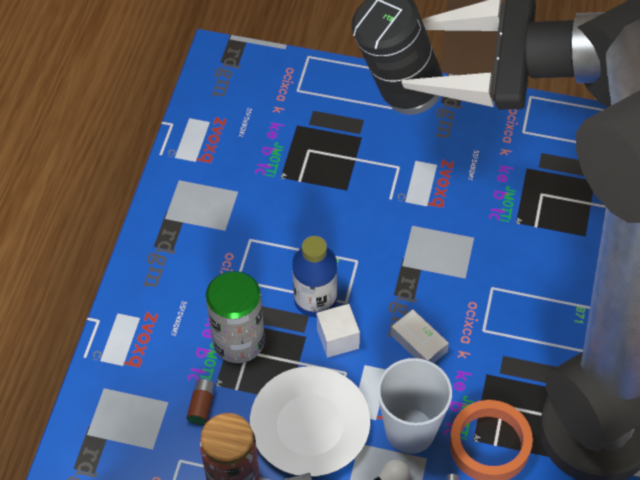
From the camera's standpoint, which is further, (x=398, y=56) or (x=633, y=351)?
(x=398, y=56)

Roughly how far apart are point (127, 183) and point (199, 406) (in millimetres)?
1139

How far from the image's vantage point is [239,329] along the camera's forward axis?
1.650 metres

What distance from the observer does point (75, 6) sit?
299.1cm

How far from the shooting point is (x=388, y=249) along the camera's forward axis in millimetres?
1816

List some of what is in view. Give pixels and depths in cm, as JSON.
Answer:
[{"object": "bottle", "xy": [314, 277], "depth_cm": 168.5}, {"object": "jar", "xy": [229, 449], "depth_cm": 153.6}]

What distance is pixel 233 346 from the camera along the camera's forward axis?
1.685 metres

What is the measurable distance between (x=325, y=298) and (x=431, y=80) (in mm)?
317

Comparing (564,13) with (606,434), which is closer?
(606,434)

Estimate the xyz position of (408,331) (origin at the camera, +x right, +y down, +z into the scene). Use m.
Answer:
(0.111, 0.115, 1.721)

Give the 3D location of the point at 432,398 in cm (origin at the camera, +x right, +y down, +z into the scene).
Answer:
(13.5, 19.0, 164.6)

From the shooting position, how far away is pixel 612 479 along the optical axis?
161.9cm

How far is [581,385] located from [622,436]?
0.125 meters

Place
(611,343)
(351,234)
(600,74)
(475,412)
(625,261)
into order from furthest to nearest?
1. (351,234)
2. (475,412)
3. (600,74)
4. (611,343)
5. (625,261)

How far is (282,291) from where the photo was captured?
1782 millimetres

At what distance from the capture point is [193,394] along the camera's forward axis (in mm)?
1679

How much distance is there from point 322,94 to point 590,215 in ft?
1.364

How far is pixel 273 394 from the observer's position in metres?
1.688
